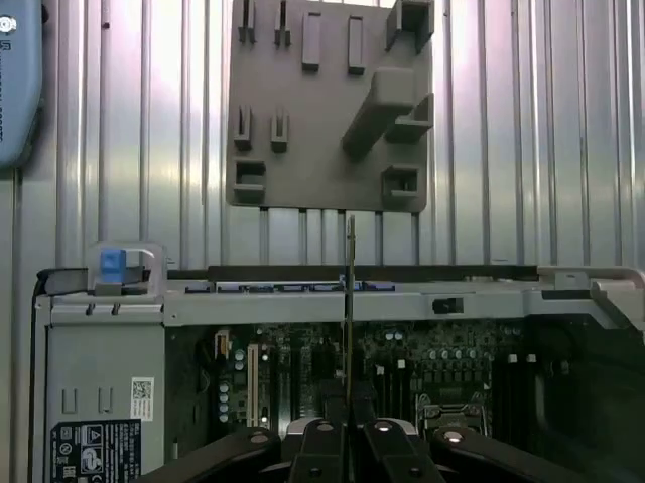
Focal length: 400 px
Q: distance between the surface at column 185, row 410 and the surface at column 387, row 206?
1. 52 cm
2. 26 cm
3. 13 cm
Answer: 2.
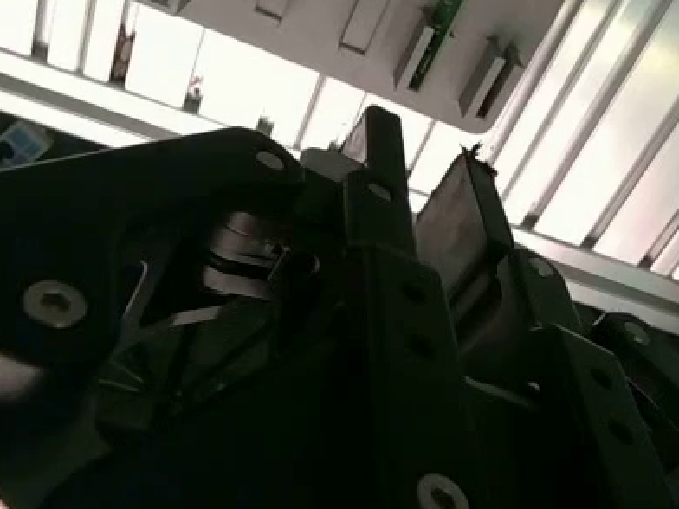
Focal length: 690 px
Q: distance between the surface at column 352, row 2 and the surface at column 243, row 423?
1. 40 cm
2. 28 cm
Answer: 2.
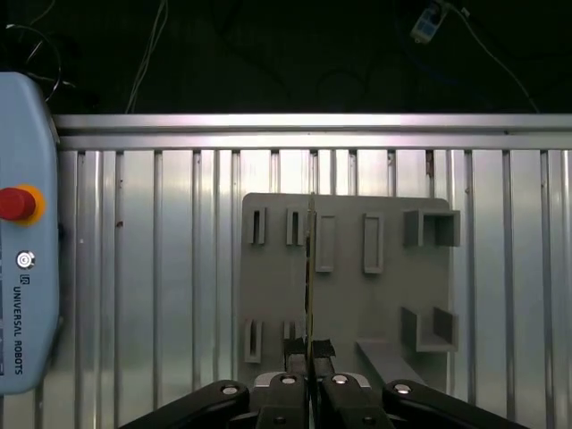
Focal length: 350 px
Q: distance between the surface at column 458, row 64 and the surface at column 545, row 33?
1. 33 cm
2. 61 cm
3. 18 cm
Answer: 1.
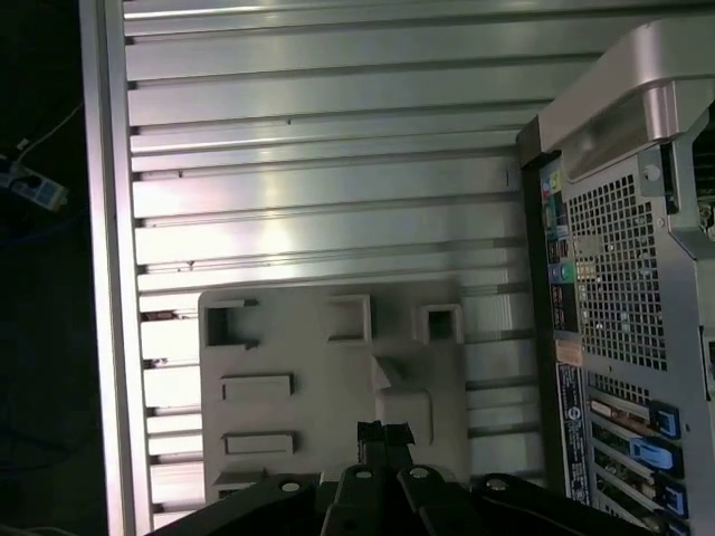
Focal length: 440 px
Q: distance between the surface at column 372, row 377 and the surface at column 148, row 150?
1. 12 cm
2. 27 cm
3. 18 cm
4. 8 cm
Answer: 2.
